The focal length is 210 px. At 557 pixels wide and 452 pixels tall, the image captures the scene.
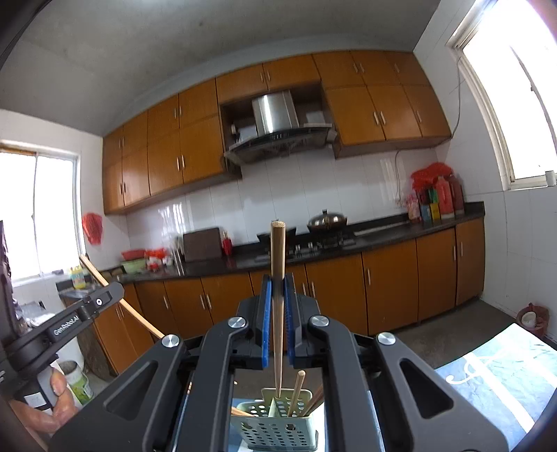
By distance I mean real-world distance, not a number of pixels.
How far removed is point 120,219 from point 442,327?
11.461ft

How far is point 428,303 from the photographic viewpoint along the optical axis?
1264 mm

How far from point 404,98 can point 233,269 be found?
200.6 centimetres

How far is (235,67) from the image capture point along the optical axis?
1.631 metres

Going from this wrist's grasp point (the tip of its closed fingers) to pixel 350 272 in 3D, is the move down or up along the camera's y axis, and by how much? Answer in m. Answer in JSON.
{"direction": "down", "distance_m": 0.267}

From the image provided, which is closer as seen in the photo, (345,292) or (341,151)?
(345,292)

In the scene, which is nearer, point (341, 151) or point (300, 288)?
point (300, 288)

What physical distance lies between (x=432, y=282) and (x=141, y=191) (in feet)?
8.672

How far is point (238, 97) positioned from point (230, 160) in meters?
0.572

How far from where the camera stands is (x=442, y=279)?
1235 mm

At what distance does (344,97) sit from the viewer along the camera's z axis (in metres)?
1.480

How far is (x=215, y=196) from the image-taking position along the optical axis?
207.1cm

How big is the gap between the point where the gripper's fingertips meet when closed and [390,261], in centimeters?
140.9

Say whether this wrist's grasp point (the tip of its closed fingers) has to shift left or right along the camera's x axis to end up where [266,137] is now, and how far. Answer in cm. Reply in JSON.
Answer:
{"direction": "left", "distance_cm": 8.5}

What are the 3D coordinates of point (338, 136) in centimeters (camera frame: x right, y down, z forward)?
(47.3, -70.1, 154.2)

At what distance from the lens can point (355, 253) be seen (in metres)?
1.333

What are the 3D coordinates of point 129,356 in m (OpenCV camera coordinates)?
(-1.277, 1.127, 1.256)

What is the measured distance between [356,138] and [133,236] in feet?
8.805

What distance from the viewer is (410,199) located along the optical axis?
5.610 ft

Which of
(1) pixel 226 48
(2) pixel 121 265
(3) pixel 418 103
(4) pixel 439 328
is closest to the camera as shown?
(4) pixel 439 328

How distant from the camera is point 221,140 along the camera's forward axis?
1.635 m

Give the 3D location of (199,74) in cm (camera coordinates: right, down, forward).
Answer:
(-79.4, -154.0, 168.0)

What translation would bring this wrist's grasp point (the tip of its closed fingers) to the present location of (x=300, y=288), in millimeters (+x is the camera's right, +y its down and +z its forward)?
(149, 384, 1266)

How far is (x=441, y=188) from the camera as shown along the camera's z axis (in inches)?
54.32

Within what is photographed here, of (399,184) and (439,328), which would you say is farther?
(399,184)

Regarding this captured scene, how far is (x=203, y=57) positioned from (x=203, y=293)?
2.202 metres

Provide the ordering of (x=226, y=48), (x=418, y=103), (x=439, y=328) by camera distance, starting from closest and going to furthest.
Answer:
(x=439, y=328)
(x=418, y=103)
(x=226, y=48)
